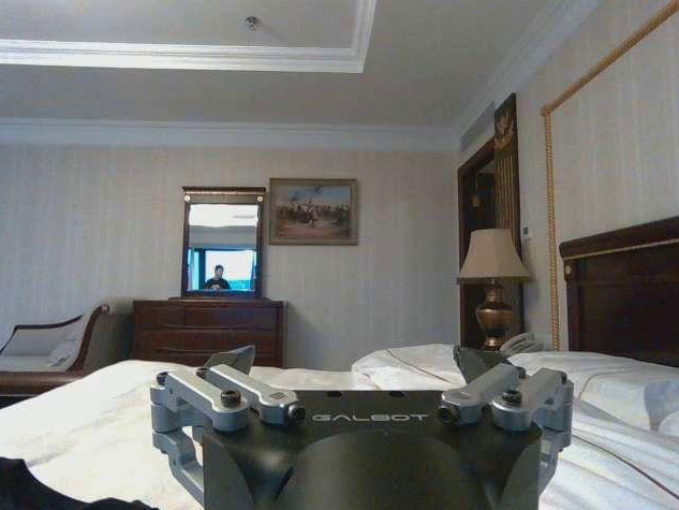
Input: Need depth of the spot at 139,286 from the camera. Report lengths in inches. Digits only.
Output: 144
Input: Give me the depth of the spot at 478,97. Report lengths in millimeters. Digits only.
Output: 3257
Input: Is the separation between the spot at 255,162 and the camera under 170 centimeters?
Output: no
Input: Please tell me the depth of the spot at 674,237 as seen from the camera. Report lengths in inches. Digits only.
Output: 56
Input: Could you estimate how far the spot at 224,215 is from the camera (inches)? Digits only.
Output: 147
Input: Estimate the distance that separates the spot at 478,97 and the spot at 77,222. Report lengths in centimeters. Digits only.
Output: 356
